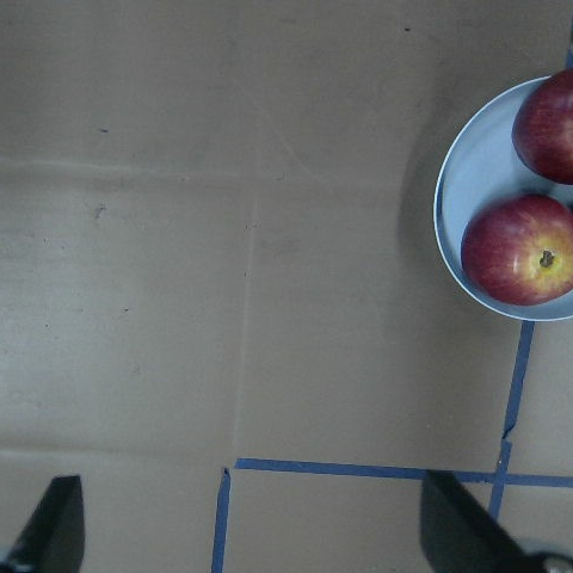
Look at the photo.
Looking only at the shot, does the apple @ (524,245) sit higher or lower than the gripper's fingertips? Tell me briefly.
The apple @ (524,245) is higher in the shot.
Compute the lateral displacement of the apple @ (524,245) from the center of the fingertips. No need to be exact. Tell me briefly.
0.20 metres to the right, more or less.
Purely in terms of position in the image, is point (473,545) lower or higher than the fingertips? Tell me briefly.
Point (473,545) is lower in the image.
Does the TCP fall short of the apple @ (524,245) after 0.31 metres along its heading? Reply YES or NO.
NO
